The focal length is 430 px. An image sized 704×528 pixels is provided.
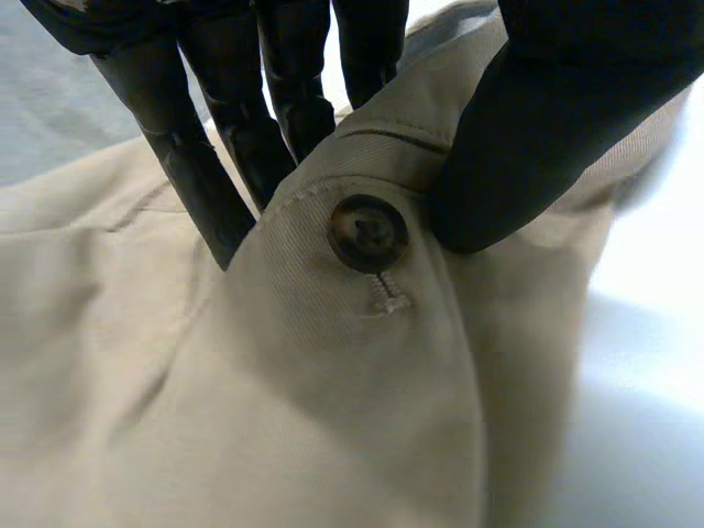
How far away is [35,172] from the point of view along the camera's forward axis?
1.705 ft

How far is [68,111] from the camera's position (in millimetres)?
537

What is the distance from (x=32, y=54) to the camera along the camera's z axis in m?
0.507

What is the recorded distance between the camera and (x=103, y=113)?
1.845ft

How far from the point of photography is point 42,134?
52.2cm

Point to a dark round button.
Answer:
(369,232)

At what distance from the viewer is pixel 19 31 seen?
0.497 m

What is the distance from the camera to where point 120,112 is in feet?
1.883

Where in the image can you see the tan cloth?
(276, 407)

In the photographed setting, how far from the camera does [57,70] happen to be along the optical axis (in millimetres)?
525
